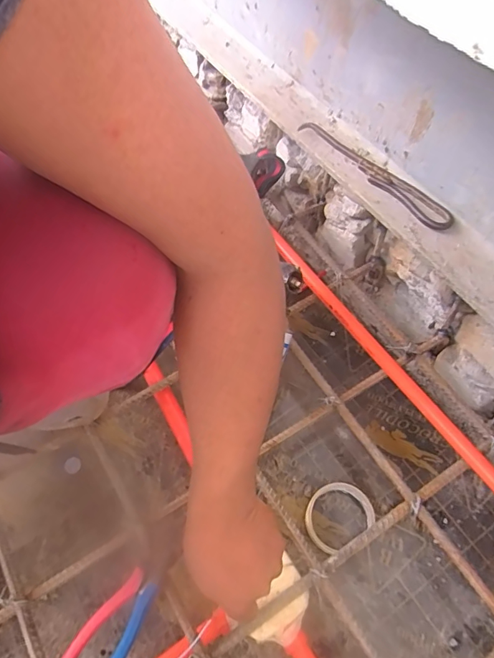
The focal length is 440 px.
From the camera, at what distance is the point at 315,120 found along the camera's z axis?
2.271ft

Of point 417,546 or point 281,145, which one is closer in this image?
point 417,546

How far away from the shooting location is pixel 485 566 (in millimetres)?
548

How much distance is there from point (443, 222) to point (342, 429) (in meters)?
0.32

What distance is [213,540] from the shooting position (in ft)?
1.27

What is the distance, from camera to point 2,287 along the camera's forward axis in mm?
224

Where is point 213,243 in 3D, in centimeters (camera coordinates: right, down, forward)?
(-1.9, -5.1, 26.2)

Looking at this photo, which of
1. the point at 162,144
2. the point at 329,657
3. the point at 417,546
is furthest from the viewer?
the point at 417,546

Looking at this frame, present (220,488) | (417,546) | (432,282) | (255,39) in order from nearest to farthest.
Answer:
(220,488), (417,546), (432,282), (255,39)

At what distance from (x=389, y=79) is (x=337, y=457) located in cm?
50.6

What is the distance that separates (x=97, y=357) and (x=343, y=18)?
1.869 ft

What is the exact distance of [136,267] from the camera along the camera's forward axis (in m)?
0.26

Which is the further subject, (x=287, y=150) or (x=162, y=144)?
(x=287, y=150)

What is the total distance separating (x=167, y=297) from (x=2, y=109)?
0.445 ft

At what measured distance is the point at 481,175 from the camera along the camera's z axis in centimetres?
50.4

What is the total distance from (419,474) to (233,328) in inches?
17.50

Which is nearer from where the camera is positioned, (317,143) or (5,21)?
(5,21)

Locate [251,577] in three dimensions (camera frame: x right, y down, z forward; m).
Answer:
(0.004, 0.226, 0.395)

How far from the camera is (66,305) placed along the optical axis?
9.06 inches

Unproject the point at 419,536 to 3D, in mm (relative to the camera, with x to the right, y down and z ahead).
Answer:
(226, 271, 565)

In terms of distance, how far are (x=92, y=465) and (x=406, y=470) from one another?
0.44 meters

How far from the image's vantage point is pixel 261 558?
0.40m

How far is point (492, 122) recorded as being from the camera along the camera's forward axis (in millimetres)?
446
